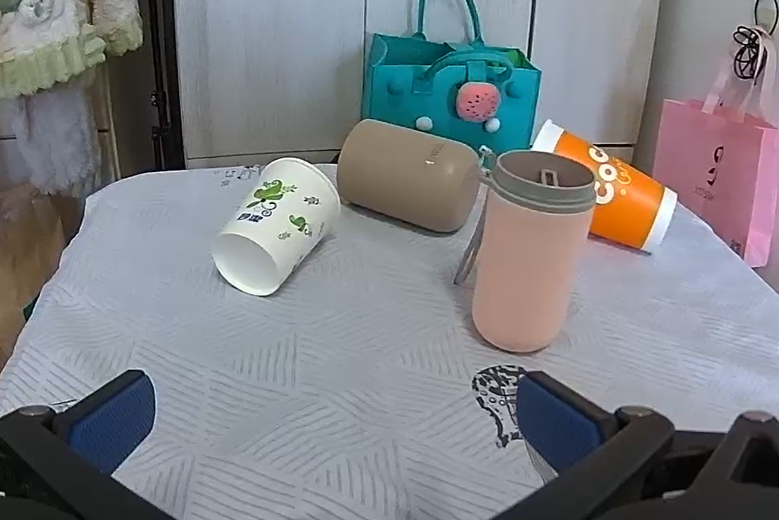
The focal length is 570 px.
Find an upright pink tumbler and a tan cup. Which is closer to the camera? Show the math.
Upright pink tumbler: at (527, 252), depth ~ 29.8 cm
Tan cup: at (410, 185), depth ~ 44.3 cm
Comparison: 29.8 < 44.3
Answer: upright pink tumbler
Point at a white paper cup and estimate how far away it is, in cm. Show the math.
Position in the image: (277, 236)
Edges: (235, 288), (318, 168)
Size in the image = sqrt((318 - 235)**2 + (288 - 168)**2) = 146 px
Actual size ~ 10.2 cm
Distance = focal length * actual size / size in the image = 570 * 10.2 / 146 = 39.8 cm
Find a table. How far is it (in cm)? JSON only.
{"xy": [246, 382], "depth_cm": 31.0}
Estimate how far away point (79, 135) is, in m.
1.009
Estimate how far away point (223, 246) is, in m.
0.373
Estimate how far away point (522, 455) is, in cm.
26.4
